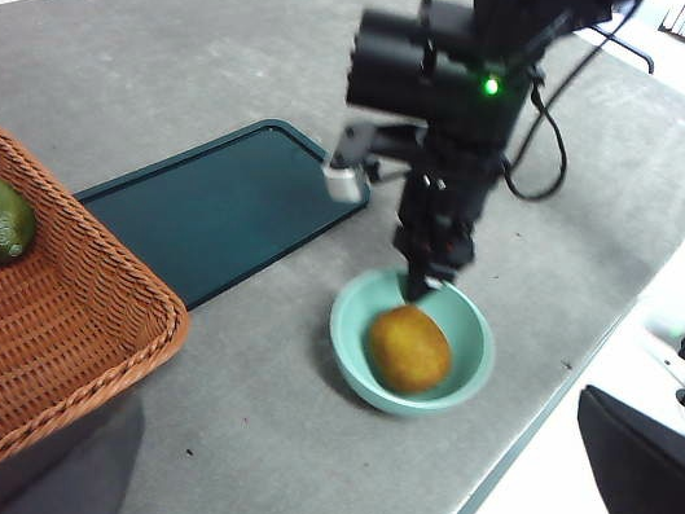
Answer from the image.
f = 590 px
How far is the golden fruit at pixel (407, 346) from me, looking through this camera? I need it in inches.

17.2

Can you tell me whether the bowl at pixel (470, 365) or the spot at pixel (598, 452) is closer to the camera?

spot at pixel (598, 452)

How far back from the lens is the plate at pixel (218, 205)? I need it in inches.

22.2

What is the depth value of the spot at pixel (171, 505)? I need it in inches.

14.9

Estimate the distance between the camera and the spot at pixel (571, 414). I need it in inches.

18.8

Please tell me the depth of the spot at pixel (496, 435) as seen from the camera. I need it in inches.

17.8

